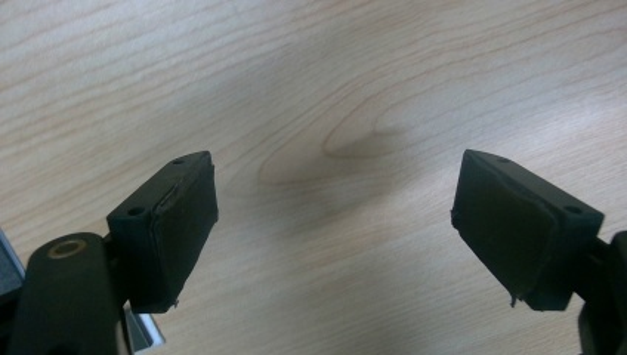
Under 0.3 metres from the camera, the spot at pixel (386, 323)?
Answer:
Yes.
Tell me the distance between the camera and the spot at pixel (608, 73). (in metres) Digits only.
Answer:
0.126
what is distance of the spot at pixel (295, 24) to the camera
(in metres) Digits only.
Answer:
0.126
distance from camera to the spot at pixel (263, 124)? (in metres) Digits only.
Answer:
0.133
the depth at the spot at pixel (158, 145)? (in metres) Digits only.
Answer:
0.135
